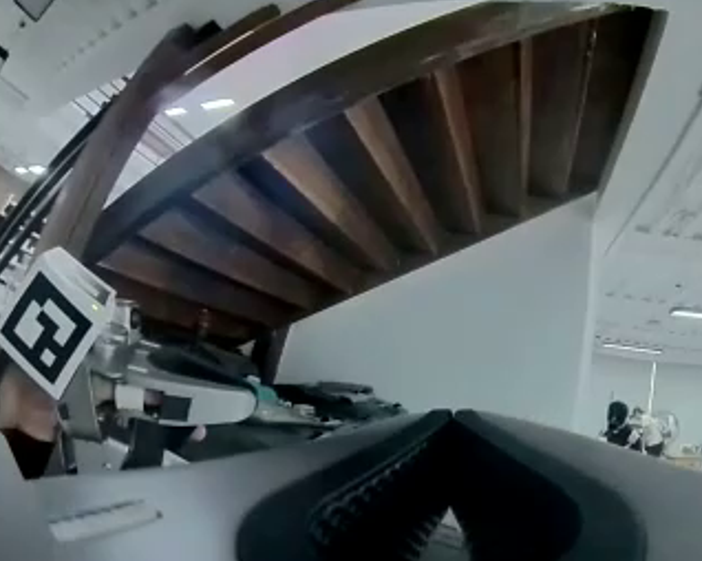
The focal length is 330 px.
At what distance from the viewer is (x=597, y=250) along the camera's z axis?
1.584 m

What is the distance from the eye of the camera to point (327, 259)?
173.2cm

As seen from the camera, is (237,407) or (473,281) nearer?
(237,407)

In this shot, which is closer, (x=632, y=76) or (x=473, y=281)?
(x=632, y=76)

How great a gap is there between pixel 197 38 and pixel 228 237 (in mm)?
870

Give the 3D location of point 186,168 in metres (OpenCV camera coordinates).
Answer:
(-0.514, -0.323, 1.002)

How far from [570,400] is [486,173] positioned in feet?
4.081

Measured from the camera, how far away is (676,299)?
2562 millimetres

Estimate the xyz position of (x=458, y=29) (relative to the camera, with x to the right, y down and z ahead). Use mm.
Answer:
(248, -679, 727)

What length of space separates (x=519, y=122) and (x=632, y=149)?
0.552 metres

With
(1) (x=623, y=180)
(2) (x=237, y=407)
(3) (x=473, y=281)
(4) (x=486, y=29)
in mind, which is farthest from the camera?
(3) (x=473, y=281)

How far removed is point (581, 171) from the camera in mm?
1425

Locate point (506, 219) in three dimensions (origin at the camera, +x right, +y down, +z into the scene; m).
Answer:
(0.855, -0.339, 1.697)

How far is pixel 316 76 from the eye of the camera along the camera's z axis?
88.7 centimetres

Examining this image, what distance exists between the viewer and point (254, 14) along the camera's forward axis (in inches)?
42.06

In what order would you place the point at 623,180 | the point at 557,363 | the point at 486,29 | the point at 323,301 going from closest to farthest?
the point at 486,29, the point at 623,180, the point at 557,363, the point at 323,301

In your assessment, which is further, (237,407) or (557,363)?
(557,363)

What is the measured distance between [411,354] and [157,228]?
4.387ft

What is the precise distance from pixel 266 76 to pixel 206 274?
3.251 feet

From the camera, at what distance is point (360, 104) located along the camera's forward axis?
0.912m

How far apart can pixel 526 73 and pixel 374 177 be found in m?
0.641

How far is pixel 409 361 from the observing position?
1825mm

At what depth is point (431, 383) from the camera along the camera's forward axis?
1744mm
